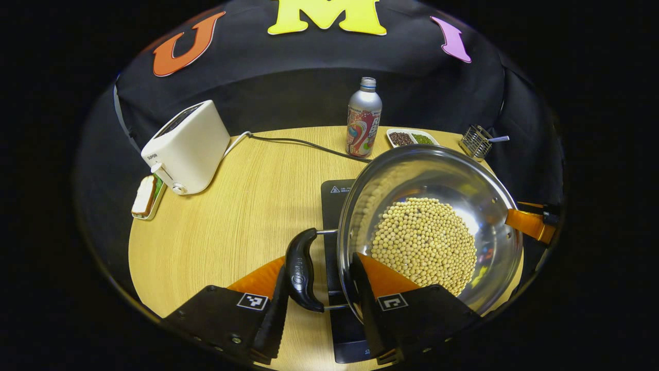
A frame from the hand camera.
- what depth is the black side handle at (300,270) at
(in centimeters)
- Roughly 10.7 cm from the viewpoint.
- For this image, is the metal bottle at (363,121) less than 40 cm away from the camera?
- yes
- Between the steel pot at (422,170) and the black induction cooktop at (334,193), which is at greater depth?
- The black induction cooktop, I'd say.
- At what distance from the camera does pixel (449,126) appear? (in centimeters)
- About 48.0 cm from the camera.
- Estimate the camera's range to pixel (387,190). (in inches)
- Looks like 7.4 in.
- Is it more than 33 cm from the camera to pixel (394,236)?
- no
